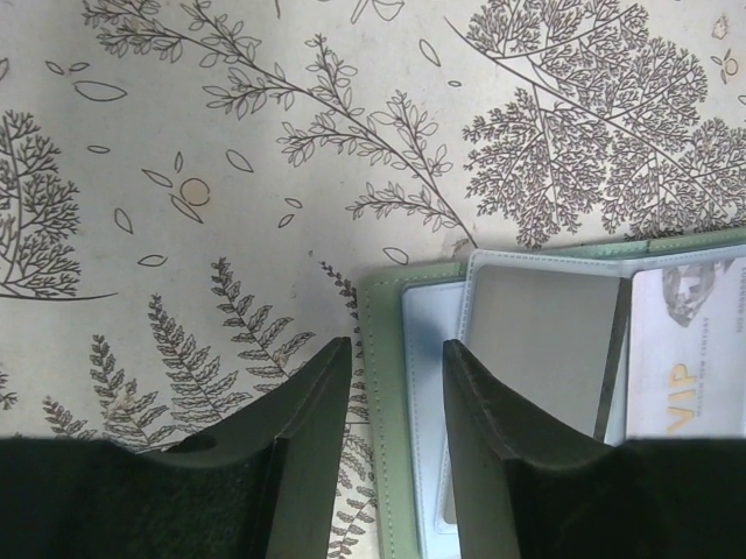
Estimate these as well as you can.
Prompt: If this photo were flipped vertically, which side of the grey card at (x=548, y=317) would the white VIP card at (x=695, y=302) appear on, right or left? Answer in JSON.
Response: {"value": "right"}

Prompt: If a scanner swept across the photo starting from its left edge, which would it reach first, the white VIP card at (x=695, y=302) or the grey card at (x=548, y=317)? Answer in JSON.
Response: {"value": "the grey card"}

